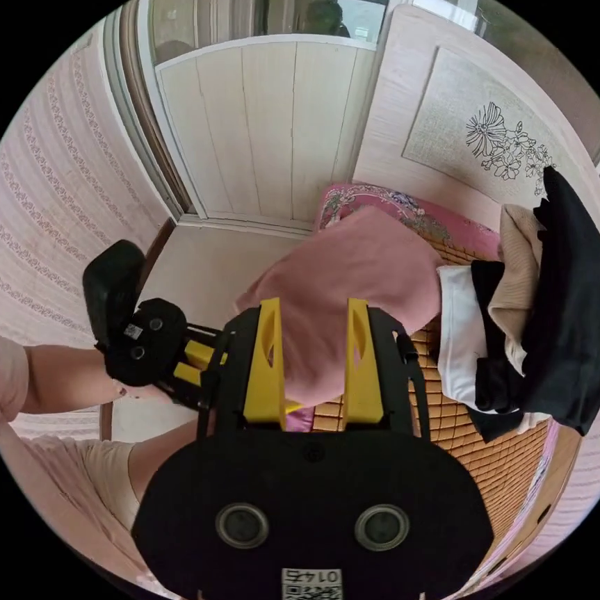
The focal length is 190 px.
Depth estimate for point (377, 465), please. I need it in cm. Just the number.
3.9
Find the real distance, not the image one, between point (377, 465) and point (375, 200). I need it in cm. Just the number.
61.6
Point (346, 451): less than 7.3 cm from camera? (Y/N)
Y
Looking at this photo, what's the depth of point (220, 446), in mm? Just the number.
45
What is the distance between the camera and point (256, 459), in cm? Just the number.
4.3
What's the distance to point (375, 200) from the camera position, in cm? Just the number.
51.1
